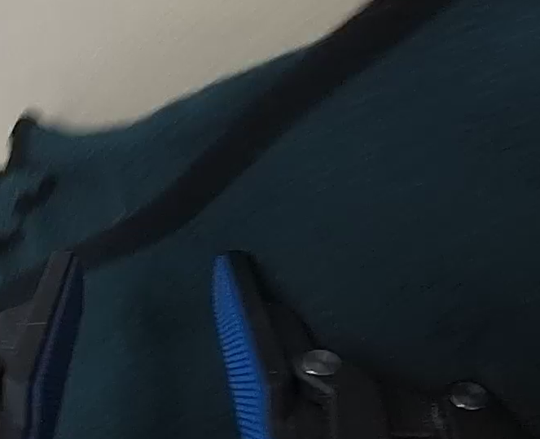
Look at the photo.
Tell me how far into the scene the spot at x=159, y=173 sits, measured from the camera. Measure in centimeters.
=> Somewhere near 14.1 centimeters.
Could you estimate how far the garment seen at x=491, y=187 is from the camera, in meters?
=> Looks like 0.096 meters.
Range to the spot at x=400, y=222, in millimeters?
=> Estimated at 105 millimeters.
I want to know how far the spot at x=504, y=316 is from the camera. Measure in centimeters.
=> Roughly 9.1 centimeters from the viewpoint.
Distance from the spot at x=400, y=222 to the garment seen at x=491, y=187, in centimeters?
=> Roughly 2.1 centimeters in a straight line.
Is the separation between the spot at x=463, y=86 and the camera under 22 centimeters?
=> Yes
